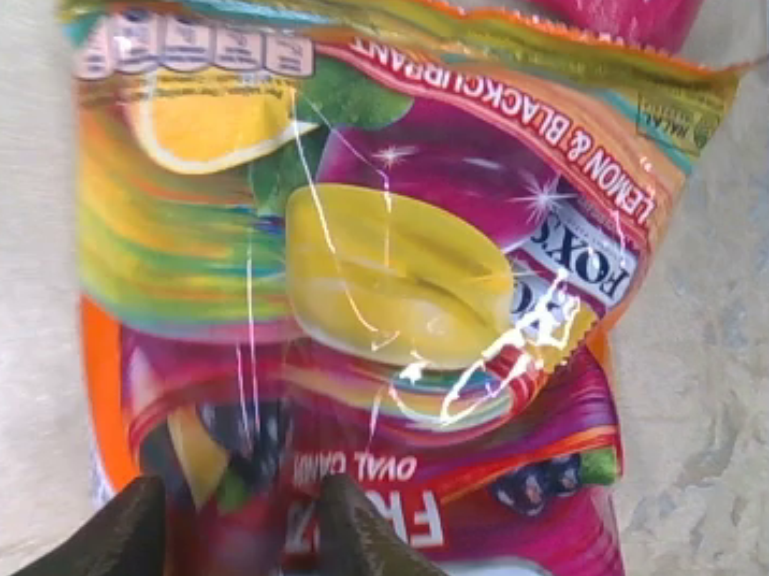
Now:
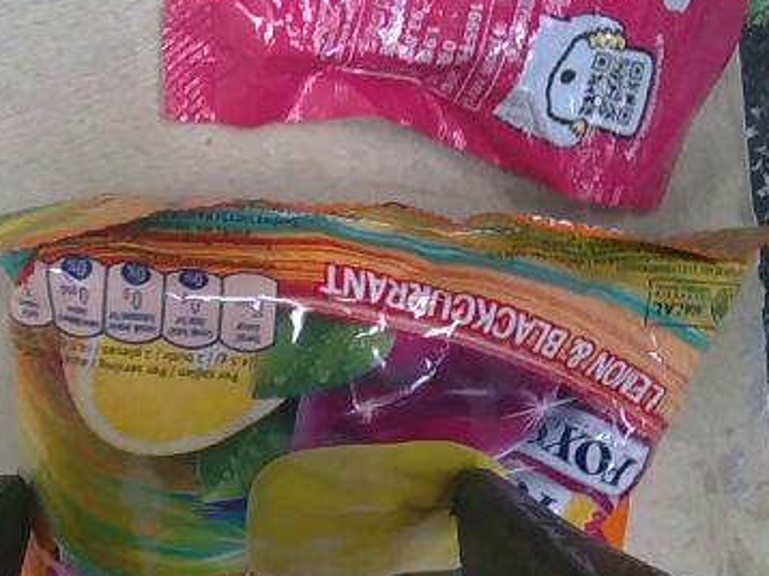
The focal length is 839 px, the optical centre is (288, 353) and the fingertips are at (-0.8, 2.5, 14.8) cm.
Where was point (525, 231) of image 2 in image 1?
[525, 31]
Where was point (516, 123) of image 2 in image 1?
out of view
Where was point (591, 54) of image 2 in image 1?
out of view
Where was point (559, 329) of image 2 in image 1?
[562, 117]
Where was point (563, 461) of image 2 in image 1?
[565, 267]
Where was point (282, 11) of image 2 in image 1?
out of view
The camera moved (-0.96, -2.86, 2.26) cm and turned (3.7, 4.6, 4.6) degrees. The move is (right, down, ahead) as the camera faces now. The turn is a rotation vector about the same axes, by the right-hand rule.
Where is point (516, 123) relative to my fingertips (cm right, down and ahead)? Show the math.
In image 1: out of view, so can't triangulate
Estimated depth: about 14.2 cm
Right of the camera = (x - centre x) * depth / focal length = (516 - 288) * 14.2 / 839 = 3.9 cm
Down from the camera = (y - centre y) * depth / focal length = (123 - 353) * 14.2 / 839 = -3.9 cm
Offset = (right, down, depth) - fingertips = (3.9, -3.9, 14.2) - (-0.8, 2.5, 14.8) = (4.7, -6.4, -0.6) cm
Between the fingers? no
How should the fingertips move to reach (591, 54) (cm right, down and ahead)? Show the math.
In image 1: out of view, so can't triangulate
Estimated depth: about 13.9 cm
Right of the camera = (x - centre x) * depth / focal length = (591 - 288) * 13.9 / 839 = 5.0 cm
Down from the camera = (y - centre y) * depth / focal length = (54 - 353) * 13.9 / 839 = -5.0 cm
Offset = (right, down, depth) - fingertips = (5.0, -5.0, 13.9) - (-0.8, 2.5, 14.8) = (5.8, -7.5, -0.9) cm
Between the fingers? no
